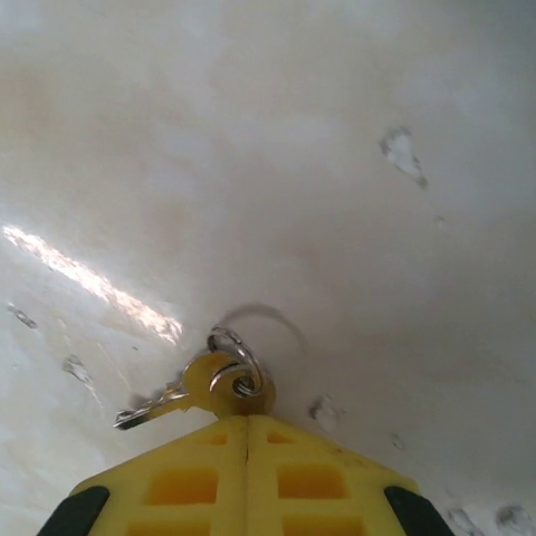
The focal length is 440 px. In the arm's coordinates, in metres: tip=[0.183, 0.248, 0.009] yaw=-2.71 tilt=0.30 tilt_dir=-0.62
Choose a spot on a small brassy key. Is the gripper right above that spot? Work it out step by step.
Small brassy key: at (190, 396)
Going straight down, the gripper lands at: (250, 433)
Error right in the image ≈ -0.013 m
Error up in the image ≈ 0.008 m
Image right, in the arm's axes = (cos(yaw), sin(yaw)) = (cos(-2.71), sin(-2.71)) = (-0.908, -0.418)
Image up, in the arm's axes = (-sin(yaw), cos(yaw)) = (0.418, -0.908)
Move = error right × image right + error up × image up = -0.013 × (-0.908, -0.418) + 0.008 × (0.418, -0.908) = (0.015, -0.002) m
Target = tip + move = (0.183, 0.248) + (0.015, -0.002) = (0.198, 0.246) m
Distance to move = √(0.015² + (-0.002)²) = 0.015 m
Lined up (within 0.02 m)? 0.015 < 0.02, so yes
